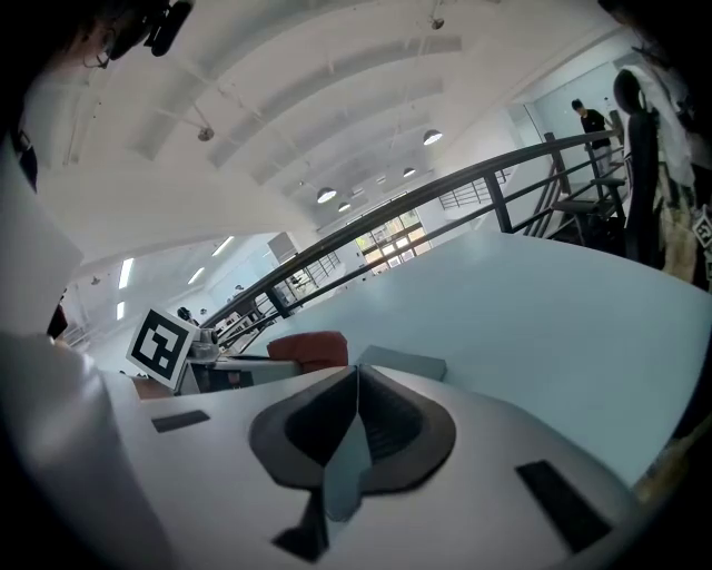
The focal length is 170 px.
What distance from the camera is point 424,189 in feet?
2.39

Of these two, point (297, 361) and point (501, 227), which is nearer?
point (297, 361)

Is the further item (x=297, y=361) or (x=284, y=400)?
(x=297, y=361)

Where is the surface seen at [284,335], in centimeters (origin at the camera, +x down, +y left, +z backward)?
(22.7, 30.3, -63.4)

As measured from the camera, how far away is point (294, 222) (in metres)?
5.21

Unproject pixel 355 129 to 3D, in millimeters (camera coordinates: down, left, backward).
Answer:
(-4012, 71, -3541)

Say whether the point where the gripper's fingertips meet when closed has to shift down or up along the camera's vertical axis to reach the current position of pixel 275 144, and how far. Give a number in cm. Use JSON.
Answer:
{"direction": "up", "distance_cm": 311.3}

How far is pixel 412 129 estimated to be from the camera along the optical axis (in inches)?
163.56

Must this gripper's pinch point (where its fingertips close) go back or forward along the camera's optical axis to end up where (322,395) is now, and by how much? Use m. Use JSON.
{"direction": "back", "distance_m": 0.037}

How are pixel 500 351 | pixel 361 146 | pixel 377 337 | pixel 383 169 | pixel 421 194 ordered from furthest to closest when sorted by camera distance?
1. pixel 383 169
2. pixel 361 146
3. pixel 421 194
4. pixel 377 337
5. pixel 500 351

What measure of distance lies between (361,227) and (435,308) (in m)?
0.60

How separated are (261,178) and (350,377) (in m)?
5.16

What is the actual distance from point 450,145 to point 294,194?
561.3 cm

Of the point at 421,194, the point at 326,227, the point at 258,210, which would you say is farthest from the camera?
the point at 326,227

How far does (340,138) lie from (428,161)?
4065mm

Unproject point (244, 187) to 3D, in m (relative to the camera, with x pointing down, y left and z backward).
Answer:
(-2.248, 2.755, -3.265)

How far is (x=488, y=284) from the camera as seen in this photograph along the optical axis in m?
0.29

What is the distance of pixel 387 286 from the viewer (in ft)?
1.89

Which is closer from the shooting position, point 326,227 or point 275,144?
point 275,144

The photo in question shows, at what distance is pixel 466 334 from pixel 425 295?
0.17m

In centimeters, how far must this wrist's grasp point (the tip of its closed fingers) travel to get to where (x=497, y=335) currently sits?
21.7

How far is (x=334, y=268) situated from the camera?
6.16 metres

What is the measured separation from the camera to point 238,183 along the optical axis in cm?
309.4

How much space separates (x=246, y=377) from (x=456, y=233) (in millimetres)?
7065

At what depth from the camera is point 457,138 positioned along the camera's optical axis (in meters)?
3.84

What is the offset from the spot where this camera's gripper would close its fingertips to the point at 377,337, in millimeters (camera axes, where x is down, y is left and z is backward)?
(66, -48, -228)

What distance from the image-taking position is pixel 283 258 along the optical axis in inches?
218.66
